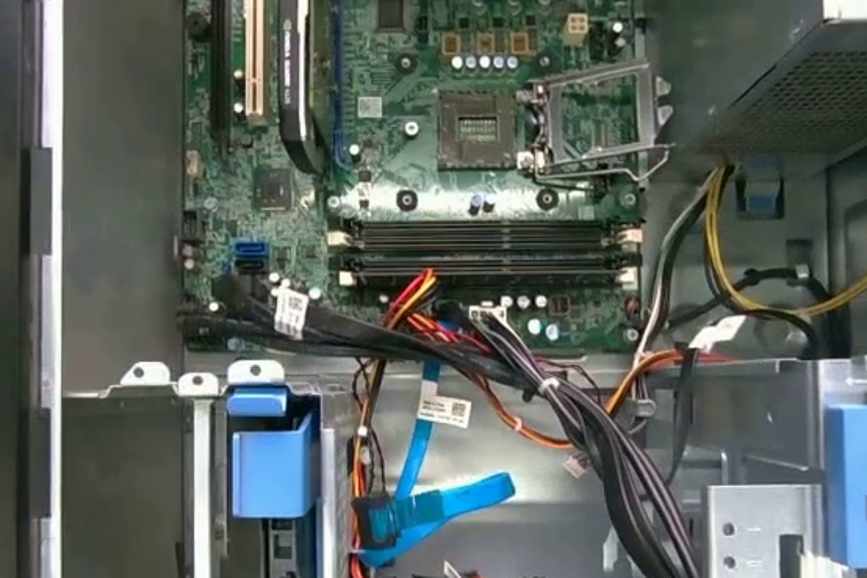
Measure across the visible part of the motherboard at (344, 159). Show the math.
Physical size ~ 23.7 cm
Endpoints: (186, 154), (638, 169)
Apparent size = sqrt((638 - 186)**2 + (169 - 154)**2) = 452 px
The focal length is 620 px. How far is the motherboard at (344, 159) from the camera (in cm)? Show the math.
Depth = focal length * physical size / apparent size = 620 * 23.7 / 452 = 32.5 cm
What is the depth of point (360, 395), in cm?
29.1
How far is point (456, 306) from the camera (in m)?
0.288
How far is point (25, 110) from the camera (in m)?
0.178
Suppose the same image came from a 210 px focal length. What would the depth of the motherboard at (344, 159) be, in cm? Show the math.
Depth = focal length * physical size / apparent size = 210 * 23.7 / 452 = 11.0 cm
